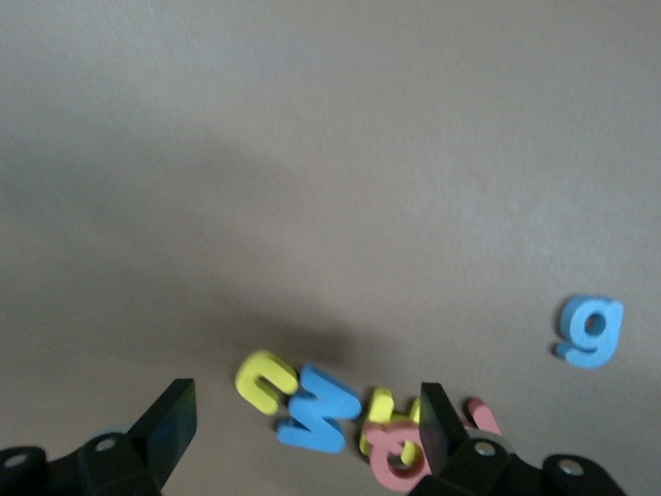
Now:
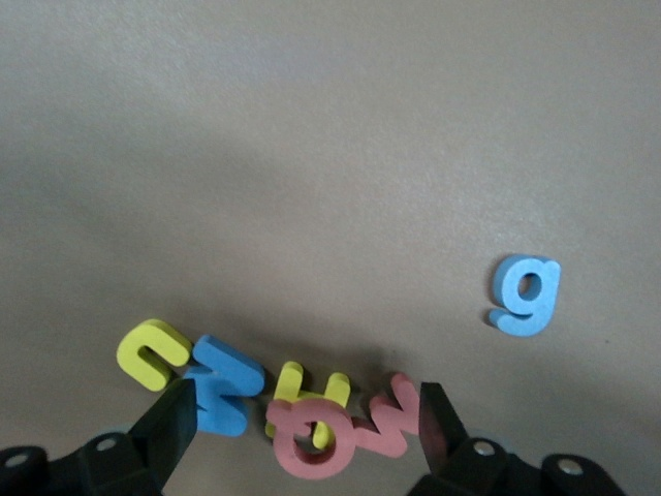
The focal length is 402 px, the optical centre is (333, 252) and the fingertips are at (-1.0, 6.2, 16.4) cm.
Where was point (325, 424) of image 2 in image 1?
[412, 443]
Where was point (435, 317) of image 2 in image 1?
[507, 349]
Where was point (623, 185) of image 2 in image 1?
out of view
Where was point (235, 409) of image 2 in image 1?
[335, 430]
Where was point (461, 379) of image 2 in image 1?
[529, 404]
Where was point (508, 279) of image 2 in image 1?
[576, 319]
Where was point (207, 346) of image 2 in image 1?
[311, 375]
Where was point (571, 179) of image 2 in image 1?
[633, 227]
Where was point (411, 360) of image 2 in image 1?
[486, 387]
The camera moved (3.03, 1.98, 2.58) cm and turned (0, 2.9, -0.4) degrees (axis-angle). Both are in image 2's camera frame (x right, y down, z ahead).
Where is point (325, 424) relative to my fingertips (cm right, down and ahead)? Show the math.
In image 1: (412, 443)
Lens distortion: small
Corrected for the turn = (412, 443) rotated by (0, -2.9, 0.4) degrees = (390, 442)
Shift in x = 390 - 325 = 65 px
Pixels from centre = 390 - 333 = 57 px
Depth = (focal length × move right - pixels from centre × move ahead) / shift = (402 × 3.03 - 57 × 2.58) / 65 = (1218.06 - 147.06) / 65 = 1071 / 65 = 16.5 cm
Right of the camera = (x - centre x) × depth / focal length = (325 - 333) × 16.5 / 402 = -0.3 cm
Down from the camera = (y - centre y) × depth / focal length = (424 - 252) × 16.5 / 402 = 7.1 cm
From the fingertips = (right, down, depth) - fingertips = (-0.3, 7.1, 16.5) - (-1.0, 6.2, 16.4) = (0.7, 0.9, 0.1) cm
Between the fingers? yes
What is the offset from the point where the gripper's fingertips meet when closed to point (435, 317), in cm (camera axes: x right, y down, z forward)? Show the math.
In image 1: (507, 349)
Lens distortion: small
Corrected for the turn = (507, 349) rotated by (0, -2.9, 0.4) degrees = (483, 348)
Shift in x = 483 - 435 = 48 px
Pixels from centre = 483 - 333 = 150 px
Depth = (focal length × move right - pixels from centre × move ahead) / shift = (402 × 3.03 - 150 × 2.58) / 48 = (1218.06 - 387) / 48 = 831.06 / 48 = 17.3 cm
Right of the camera = (x - centre x) × depth / focal length = (435 - 333) × 17.3 / 402 = 4.4 cm
Down from the camera = (y - centre y) × depth / focal length = (317 - 252) × 17.3 / 402 = 2.8 cm
From the fingertips = (right, down, depth) - fingertips = (4.4, 2.8, 17.3) - (-1.0, 6.2, 16.4) = (5.4, -3.4, 0.9) cm
Between the fingers? no
